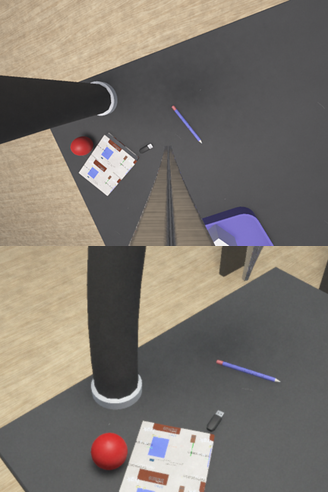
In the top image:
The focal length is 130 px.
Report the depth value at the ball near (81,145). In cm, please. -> Approximately 34.3 cm
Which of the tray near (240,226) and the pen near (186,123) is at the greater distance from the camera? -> The tray
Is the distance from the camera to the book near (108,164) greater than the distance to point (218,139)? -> Yes
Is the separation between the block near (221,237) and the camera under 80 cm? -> Yes
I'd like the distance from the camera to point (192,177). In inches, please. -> Approximately 14.2 in
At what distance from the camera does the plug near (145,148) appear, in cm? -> Approximately 35.4 cm
